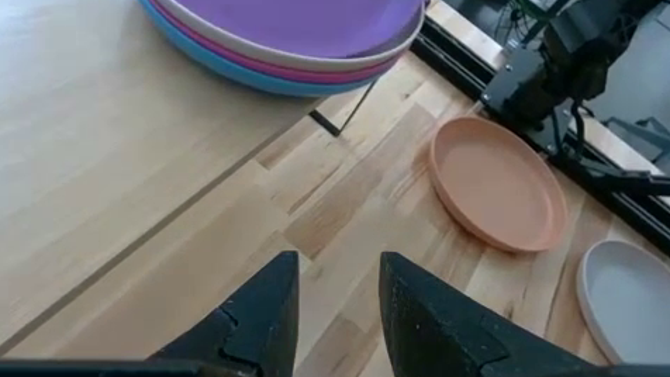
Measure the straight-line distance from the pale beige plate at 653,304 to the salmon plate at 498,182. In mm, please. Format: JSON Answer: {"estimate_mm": 236}
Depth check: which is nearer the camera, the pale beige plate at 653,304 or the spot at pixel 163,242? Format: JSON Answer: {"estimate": "spot at pixel 163,242"}
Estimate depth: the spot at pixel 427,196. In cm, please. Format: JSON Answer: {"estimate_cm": 51.9}
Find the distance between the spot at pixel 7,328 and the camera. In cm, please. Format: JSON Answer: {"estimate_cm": 16.8}
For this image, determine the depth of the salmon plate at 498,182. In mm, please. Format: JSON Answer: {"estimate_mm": 586}
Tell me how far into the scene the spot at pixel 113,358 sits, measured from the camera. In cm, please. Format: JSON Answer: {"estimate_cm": 30.5}
